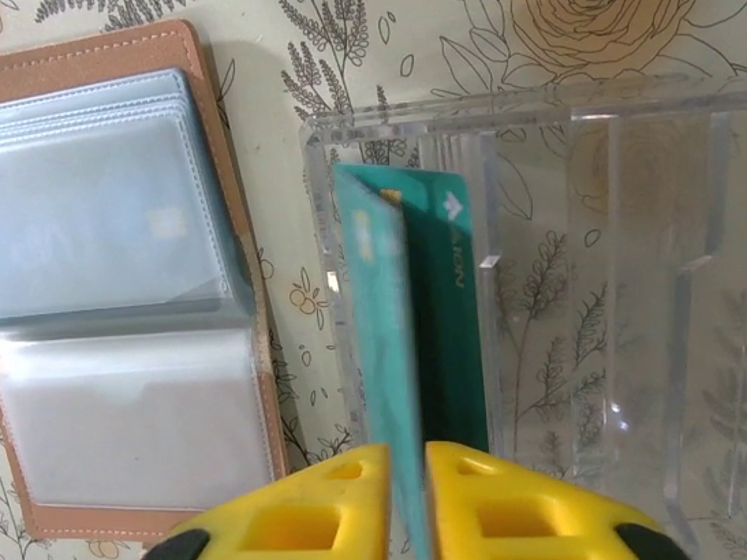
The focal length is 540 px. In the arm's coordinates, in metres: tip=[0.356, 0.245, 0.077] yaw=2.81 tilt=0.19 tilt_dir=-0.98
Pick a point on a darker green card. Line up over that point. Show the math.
Darker green card: pixel (454, 318)
Where the gripper would land: (440, 316)
Offset right in the picture ≈ 0.006 m
Offset up in the picture ≈ 0.021 m
Picture right, in the arm's axes = (cos(yaw), sin(yaw)) = (cos(2.81), sin(2.81)) = (-0.946, 0.326)
Picture up, in the arm's axes = (-sin(yaw), cos(yaw)) = (-0.326, -0.946)
Move = offset right × picture right + offset up × picture up = 0.006 × (-0.946, 0.326) + 0.021 × (-0.326, -0.946) = (-0.013, -0.018) m
Goal = tip + move = (0.356, 0.245) + (-0.013, -0.018) = (0.343, 0.227) m
Distance to move = √((-0.013)² + (-0.018)²) = 0.022 m
Lined up already (within 0.02 m)? 0.022 ≥ 0.02, so no
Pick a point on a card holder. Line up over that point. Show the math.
Card holder: pixel (99, 290)
Where the gripper would land: (440, 316)
Offset right in the picture ≈ -0.099 m
Offset up in the picture ≈ 0.008 m
Picture right, in the arm's axes = (cos(yaw), sin(yaw)) = (cos(2.81), sin(2.81)) = (-0.946, 0.326)
Picture up, in the arm's axes = (-sin(yaw), cos(yaw)) = (-0.326, -0.946)
Move = offset right × picture right + offset up × picture up = -0.099 × (-0.946, 0.326) + 0.008 × (-0.326, -0.946) = (0.091, -0.040) m
Goal = tip + move = (0.356, 0.245) + (0.091, -0.040) = (0.447, 0.205) m
Distance to move = √(0.091² + (-0.040)²) = 0.099 m
Lined up already (within 0.02 m)? 0.099 ≥ 0.02, so no
